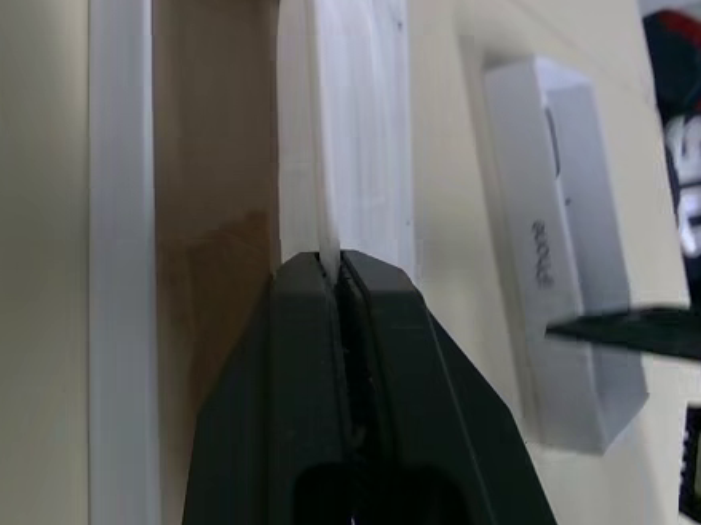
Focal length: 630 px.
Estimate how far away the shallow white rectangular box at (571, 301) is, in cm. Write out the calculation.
Physical span: about 18.5 cm
Endpoints: (540, 60), (591, 452)
Span in the image = sqrt((591 - 540)^2 + (452 - 60)^2) = 395 px
Distance = focal length * physical span / span in the image = 630 * 18.5 / 395 = 29.5 cm
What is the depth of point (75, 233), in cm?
13.5
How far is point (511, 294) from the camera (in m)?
0.300
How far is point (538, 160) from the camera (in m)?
0.298
